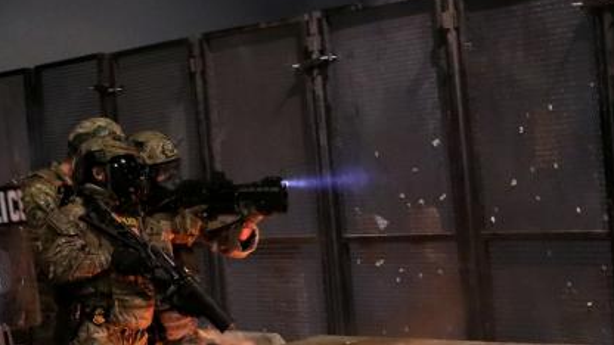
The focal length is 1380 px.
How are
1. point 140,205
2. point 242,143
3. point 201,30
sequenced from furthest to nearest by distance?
point 201,30 > point 242,143 > point 140,205

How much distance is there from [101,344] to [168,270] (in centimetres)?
56

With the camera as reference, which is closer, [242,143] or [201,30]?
[242,143]

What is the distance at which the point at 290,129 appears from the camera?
9.65 metres

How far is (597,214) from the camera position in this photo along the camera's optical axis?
798 centimetres

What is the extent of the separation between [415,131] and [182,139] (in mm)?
2275

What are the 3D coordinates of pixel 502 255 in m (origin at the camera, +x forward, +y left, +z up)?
(8.46, -1.18, -0.50)

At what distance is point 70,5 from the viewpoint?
735 inches

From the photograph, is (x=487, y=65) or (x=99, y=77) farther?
(x=99, y=77)

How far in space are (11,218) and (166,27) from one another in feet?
42.3

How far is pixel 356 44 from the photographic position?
9.15 m

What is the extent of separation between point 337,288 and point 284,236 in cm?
61

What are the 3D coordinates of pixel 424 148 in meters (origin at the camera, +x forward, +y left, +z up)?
(8.82, -0.74, 0.15)

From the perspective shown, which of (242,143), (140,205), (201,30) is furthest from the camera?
(201,30)

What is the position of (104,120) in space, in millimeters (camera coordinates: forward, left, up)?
(8037, 1186, 307)

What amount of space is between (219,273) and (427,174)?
7.19ft

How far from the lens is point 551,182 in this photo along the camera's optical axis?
322 inches

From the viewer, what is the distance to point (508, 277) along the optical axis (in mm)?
8432

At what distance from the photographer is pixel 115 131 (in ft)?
26.1

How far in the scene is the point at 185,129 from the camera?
10429mm

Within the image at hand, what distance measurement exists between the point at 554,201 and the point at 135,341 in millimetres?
2563

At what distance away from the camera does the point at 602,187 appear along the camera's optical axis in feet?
26.0

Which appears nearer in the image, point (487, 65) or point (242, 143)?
point (487, 65)
